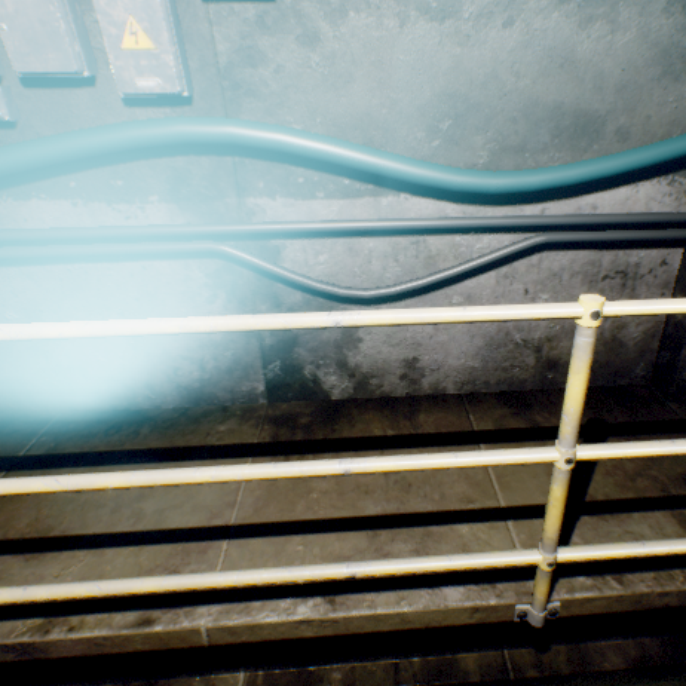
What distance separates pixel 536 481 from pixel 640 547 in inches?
27.0

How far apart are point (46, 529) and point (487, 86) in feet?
9.48

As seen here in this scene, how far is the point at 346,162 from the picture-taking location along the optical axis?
2.23 meters

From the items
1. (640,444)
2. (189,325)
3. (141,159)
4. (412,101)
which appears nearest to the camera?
(189,325)

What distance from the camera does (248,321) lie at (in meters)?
1.27

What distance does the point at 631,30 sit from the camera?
1979mm

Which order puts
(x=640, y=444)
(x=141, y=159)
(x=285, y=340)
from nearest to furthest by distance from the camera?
1. (x=640, y=444)
2. (x=141, y=159)
3. (x=285, y=340)

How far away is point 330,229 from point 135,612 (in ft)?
5.96

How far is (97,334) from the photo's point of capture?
1.29 metres

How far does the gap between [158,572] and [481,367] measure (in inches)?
78.3

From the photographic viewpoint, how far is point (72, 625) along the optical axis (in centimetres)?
195

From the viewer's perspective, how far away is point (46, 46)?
2026 mm

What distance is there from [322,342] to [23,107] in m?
1.84

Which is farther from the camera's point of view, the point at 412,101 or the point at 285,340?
the point at 285,340

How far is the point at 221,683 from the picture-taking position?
238cm

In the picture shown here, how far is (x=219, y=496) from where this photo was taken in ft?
8.01

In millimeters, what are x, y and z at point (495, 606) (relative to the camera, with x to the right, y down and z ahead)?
(592, 999, 1840)

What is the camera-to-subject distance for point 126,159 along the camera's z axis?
7.90 feet

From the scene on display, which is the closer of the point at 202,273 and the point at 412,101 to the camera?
the point at 412,101

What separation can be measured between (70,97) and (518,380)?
9.37 ft

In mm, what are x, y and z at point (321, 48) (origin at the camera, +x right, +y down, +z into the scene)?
(-91, -1349, 2094)

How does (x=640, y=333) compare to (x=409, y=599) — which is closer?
(x=409, y=599)

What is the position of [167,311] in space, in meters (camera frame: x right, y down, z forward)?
(-0.98, -0.20, 2.82)
